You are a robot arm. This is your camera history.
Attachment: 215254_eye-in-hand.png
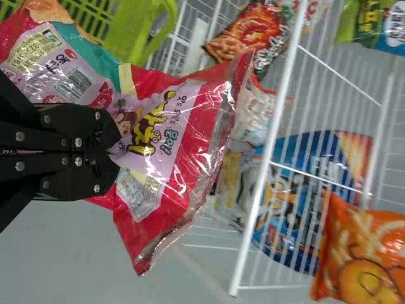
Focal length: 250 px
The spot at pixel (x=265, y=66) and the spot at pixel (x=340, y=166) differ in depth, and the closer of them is the spot at pixel (x=340, y=166).
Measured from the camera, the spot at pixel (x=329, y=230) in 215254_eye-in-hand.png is 37.9 centimeters away.
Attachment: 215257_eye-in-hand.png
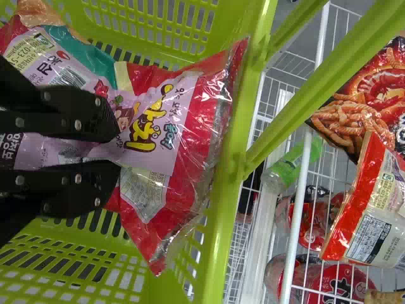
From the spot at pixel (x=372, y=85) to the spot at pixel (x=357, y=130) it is 6.9 centimeters.
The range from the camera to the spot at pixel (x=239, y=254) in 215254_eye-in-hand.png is 31.4 centimeters.
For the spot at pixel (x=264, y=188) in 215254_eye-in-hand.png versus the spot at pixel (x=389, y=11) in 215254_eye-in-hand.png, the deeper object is the spot at pixel (x=264, y=188) in 215254_eye-in-hand.png.
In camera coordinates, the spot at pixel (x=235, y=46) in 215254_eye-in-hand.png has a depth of 55.3 centimeters.
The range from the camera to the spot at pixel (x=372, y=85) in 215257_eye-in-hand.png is 35.5 centimeters.
